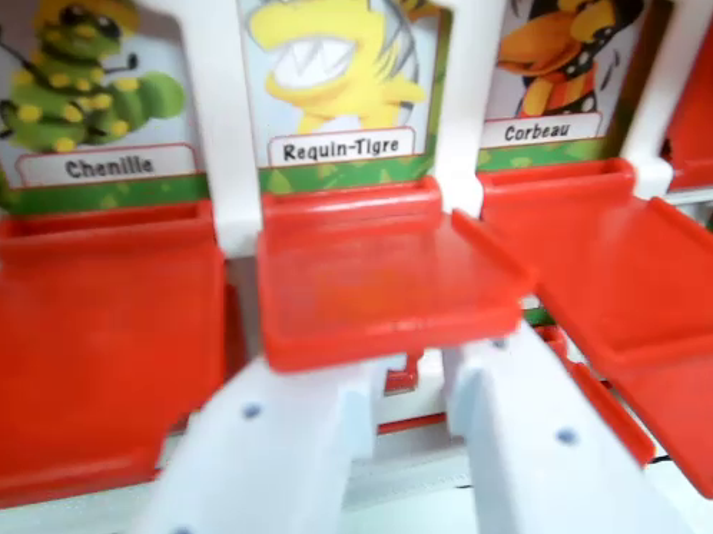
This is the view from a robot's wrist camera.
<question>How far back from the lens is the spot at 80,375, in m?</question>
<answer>0.050 m</answer>
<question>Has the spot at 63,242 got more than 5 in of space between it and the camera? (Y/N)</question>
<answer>N</answer>
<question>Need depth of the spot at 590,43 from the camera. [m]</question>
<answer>0.069 m</answer>
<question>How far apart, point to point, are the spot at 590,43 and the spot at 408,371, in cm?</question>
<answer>6.3 cm</answer>
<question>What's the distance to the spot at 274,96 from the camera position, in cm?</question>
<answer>6.4 cm</answer>
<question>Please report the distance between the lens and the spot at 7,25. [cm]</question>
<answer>5.3 cm</answer>
